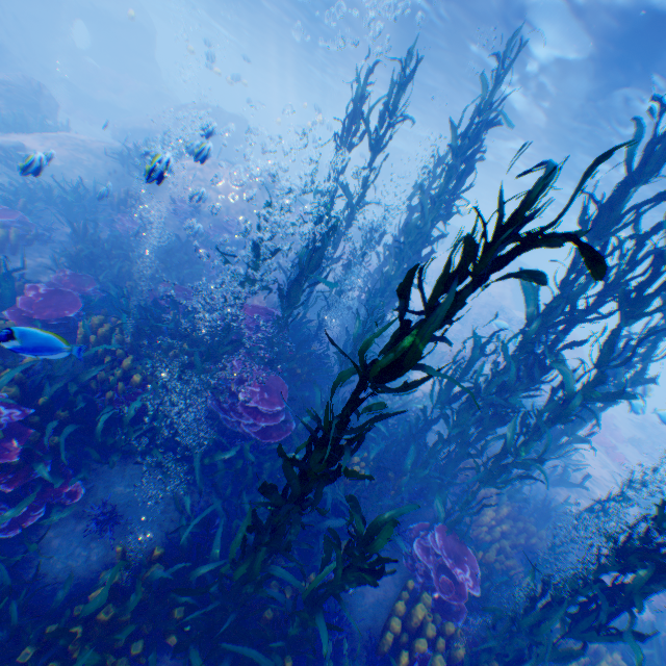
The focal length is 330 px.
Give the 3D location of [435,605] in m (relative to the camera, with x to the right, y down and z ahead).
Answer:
(1.71, 4.54, 5.56)

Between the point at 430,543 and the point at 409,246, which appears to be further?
the point at 409,246

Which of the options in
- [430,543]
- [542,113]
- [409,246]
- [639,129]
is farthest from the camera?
[542,113]

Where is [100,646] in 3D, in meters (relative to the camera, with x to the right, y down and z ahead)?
(-2.77, 3.73, 3.96)

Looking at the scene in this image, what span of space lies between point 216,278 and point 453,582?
11.7m

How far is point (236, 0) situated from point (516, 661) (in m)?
36.7

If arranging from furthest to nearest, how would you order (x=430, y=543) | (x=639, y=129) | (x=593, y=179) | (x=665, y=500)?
(x=593, y=179)
(x=430, y=543)
(x=639, y=129)
(x=665, y=500)

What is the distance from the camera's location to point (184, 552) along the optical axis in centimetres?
462

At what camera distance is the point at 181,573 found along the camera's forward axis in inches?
188

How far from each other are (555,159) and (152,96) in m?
35.1

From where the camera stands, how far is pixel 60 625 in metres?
3.67

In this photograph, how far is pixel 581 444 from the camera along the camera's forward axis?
1510cm

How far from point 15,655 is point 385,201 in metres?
39.4

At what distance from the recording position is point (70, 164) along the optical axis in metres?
13.8

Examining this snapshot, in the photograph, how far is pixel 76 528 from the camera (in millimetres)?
4492

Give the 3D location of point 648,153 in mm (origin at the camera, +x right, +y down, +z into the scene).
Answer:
(4490, -2552, 4734)

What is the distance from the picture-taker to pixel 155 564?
4.45m

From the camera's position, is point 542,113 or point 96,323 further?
point 542,113

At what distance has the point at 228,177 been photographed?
15492mm

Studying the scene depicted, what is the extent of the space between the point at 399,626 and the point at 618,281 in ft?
19.9

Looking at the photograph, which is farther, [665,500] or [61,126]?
[61,126]

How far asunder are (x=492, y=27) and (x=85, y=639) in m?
19.8

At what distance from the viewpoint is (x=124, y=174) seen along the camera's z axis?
14.8 meters
